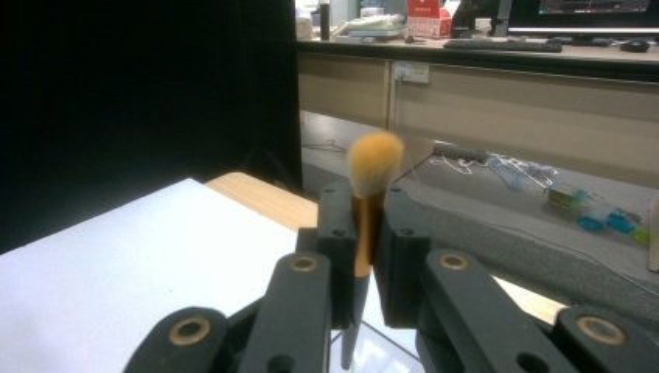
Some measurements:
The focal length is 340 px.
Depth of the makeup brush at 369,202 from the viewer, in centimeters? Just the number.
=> 8.9
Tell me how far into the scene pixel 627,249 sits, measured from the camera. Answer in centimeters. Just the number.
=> 140.0
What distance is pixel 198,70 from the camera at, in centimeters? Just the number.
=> 102.5
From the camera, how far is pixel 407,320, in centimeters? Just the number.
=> 8.2
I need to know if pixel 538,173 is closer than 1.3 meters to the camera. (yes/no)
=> No
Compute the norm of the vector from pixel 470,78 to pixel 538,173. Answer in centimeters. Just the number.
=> 96.6
